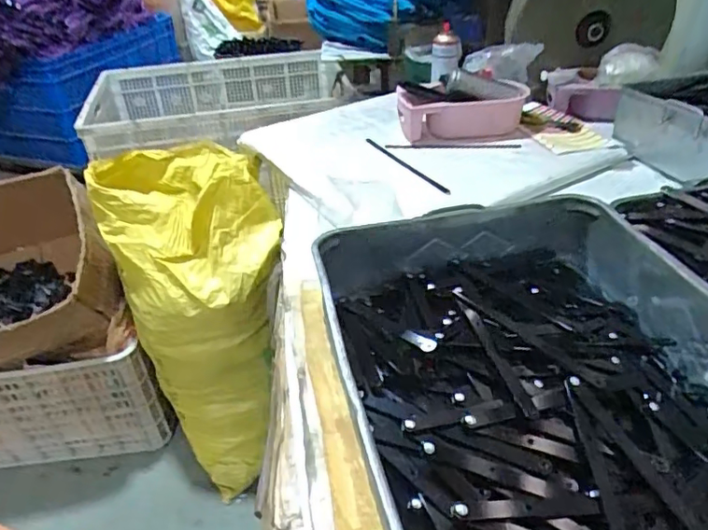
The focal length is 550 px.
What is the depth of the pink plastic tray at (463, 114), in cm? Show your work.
Edges: (396, 101), (529, 94)
Real span: about 30.3 cm
Span in pixels = sqrt((529 - 396)^2 + (101 - 94)^2) = 133 px
Distance = focal length * real span / span in pixels = 550 * 30.3 / 133 = 125.3 cm
